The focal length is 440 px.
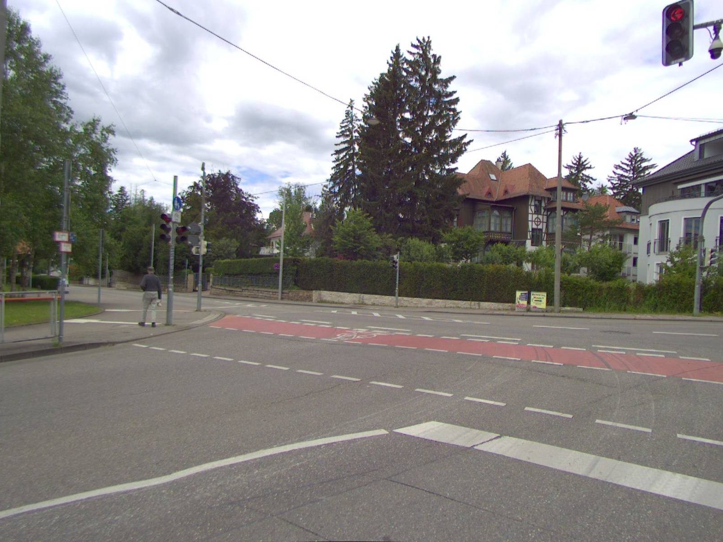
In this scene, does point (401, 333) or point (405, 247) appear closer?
point (401, 333)

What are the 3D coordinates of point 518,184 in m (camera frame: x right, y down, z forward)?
(18.55, -9.89, 53.18)

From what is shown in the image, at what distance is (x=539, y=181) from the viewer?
53615mm

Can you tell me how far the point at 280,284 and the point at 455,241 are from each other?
1489cm

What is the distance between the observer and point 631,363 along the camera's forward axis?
7.60 metres

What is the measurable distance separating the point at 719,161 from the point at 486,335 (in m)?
32.1

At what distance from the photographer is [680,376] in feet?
22.1

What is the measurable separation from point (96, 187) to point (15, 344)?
13800 millimetres

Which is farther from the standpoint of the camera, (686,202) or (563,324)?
(686,202)

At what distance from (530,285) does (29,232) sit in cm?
2481

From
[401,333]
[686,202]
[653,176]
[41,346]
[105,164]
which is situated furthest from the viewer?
[653,176]

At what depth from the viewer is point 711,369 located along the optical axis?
7210 millimetres

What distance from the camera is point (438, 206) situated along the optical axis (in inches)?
1686

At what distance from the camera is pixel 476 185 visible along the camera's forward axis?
56.3m

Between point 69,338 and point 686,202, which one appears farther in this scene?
point 686,202

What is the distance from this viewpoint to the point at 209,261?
2014 inches

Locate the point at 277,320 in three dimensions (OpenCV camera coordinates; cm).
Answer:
(-266, 152, 1403)

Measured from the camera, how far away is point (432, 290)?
28.6 meters

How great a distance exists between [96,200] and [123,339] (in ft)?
41.5

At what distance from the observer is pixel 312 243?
212 feet

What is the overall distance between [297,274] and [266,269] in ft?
11.0

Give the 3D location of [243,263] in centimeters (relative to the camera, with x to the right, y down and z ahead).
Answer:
(-1032, -64, 3862)

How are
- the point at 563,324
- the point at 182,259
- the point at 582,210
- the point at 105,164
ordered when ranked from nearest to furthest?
the point at 563,324 < the point at 105,164 < the point at 582,210 < the point at 182,259
